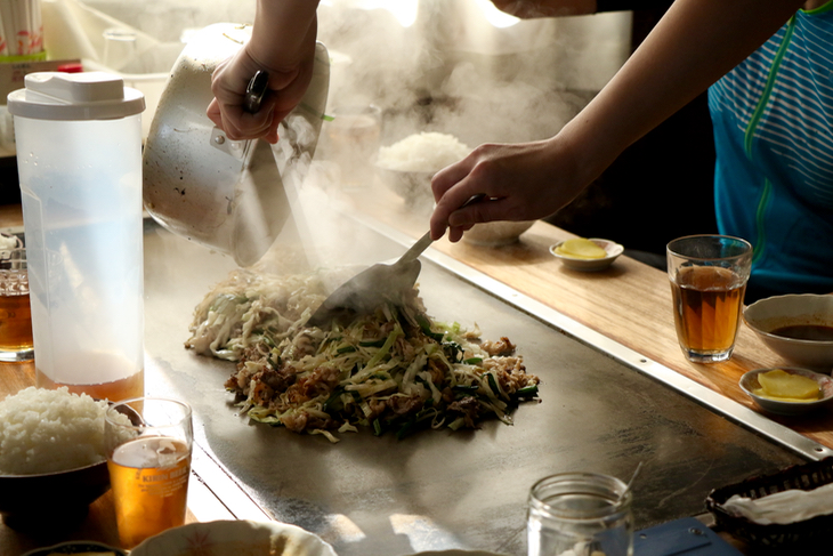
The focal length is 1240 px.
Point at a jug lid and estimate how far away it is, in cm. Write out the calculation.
Location: (75, 97)
Opposite edges: (8, 96), (144, 97)
Apparent span = √((144 - 8)² + (97 - 96)²) = 136 px
True span ≈ 10.6 cm
Depth = focal length · true span / apparent span = 1240 · 10.6 / 136 = 96.6 cm
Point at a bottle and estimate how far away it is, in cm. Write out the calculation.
Location: (83, 230)
Opposite edges: (72, 74), (97, 399)
Apparent span = √((97 - 72)² + (399 - 74)²) = 326 px
True span ≈ 26.3 cm
Depth = focal length · true span / apparent span = 1240 · 26.3 / 326 = 100.0 cm
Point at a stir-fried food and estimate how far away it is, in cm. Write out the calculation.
Location: (354, 363)
Opposite edges: (193, 329), (535, 394)
Apparent span = √((535 - 193)² + (394 - 329)²) = 348 px
True span ≈ 32.0 cm
Depth = focal length · true span / apparent span = 1240 · 32.0 / 348 = 114.0 cm
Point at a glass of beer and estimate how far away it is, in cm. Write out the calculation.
Location: (148, 465)
Opposite edges: (144, 539), (151, 397)
Apparent span = √((151 - 144)² + (539 - 397)²) = 142 px
True span ≈ 10.0 cm
Depth = focal length · true span / apparent span = 1240 · 10.0 / 142 = 87.3 cm
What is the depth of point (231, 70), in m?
1.10
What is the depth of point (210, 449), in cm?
102.9
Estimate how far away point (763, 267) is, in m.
1.48
